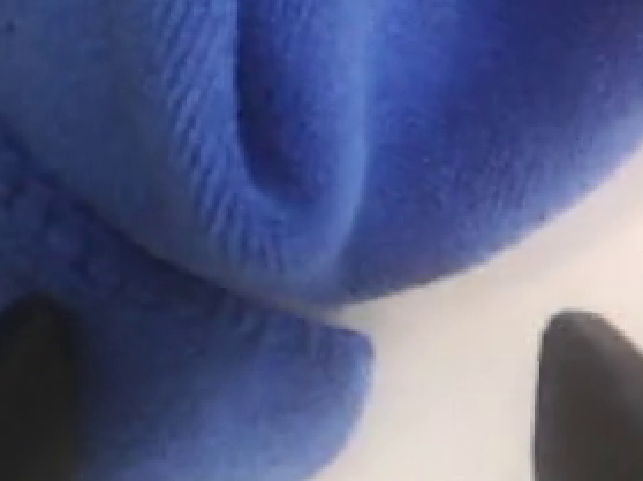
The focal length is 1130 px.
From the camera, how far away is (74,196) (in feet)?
0.384

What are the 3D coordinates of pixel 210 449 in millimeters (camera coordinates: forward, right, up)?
(126, -12, -22)

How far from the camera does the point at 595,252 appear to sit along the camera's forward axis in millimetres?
147

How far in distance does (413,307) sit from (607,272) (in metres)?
0.026

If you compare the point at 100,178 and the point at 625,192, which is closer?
the point at 100,178

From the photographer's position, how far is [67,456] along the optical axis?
0.390 ft

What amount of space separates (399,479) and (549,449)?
0.169 ft

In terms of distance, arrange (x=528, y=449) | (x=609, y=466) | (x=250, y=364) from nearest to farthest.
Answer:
(x=609, y=466)
(x=250, y=364)
(x=528, y=449)

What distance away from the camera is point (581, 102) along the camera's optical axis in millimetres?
122

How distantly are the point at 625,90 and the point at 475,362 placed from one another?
0.159ft

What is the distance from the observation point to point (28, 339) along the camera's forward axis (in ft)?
0.347

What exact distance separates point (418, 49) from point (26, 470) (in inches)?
2.29

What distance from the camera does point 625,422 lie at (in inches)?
3.75

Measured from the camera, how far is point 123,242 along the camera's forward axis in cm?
11.8

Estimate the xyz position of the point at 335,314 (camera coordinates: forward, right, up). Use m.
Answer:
(0.154, 0.002, -0.010)

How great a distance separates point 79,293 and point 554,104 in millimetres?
54

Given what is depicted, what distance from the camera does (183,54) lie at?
0.332ft

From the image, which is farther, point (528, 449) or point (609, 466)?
point (528, 449)

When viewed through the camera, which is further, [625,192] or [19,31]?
[625,192]

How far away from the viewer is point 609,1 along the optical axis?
0.121 meters

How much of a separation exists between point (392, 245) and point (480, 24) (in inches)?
1.03

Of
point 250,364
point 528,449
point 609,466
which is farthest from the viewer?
point 528,449

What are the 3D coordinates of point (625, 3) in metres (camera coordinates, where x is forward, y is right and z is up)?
(0.120, 0.033, 0.025)
